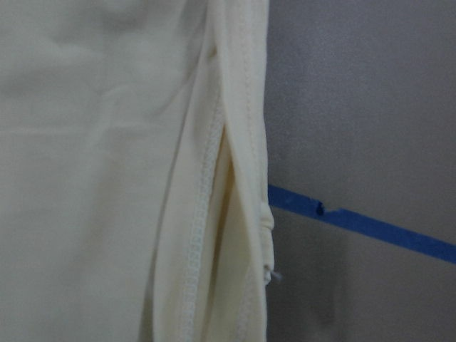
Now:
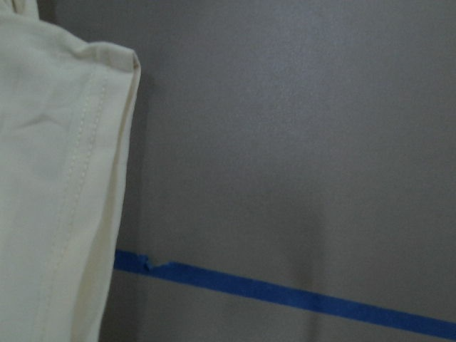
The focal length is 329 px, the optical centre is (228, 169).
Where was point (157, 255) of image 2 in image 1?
[328, 201]
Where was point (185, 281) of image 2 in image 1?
[354, 229]
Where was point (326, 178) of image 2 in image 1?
out of view
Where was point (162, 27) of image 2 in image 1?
out of view
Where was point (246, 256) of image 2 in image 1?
[409, 209]
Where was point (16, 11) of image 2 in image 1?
out of view
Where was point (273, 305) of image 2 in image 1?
[433, 259]
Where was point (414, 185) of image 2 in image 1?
out of view
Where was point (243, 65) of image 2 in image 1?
[403, 26]
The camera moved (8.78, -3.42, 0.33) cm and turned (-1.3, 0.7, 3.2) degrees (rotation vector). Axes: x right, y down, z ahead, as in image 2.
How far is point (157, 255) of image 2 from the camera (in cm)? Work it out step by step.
Match in image 1: (328, 201)
Lens distortion: small
Without the rotation = (328, 201) rotated by (1.3, -0.7, -3.2) degrees = (325, 188)
Parallax in x = 325 - 157 = 168 px
Pixels from centre = 325 - 228 = 97 px
Depth = (focal length * move right - pixels from centre * move ahead) / parallax = (329 * 8.78 - 97 * 0.33) / 168 = (2888.62 - 32.01) / 168 = 2856.61 / 168 = 17.0 cm
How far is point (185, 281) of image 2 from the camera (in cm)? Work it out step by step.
Match in image 1: (354, 229)
Lens distortion: small
Without the rotation = (354, 229) rotated by (1.3, -0.7, -3.2) degrees = (352, 214)
Parallax in x = 352 - 185 = 167 px
Pixels from centre = 352 - 228 = 124 px
Depth = (focal length * move right - pixels from centre * move ahead) / parallax = (329 * 8.78 - 124 * 0.33) / 167 = (2888.62 - 40.92) / 167 = 2847.7 / 167 = 17.1 cm
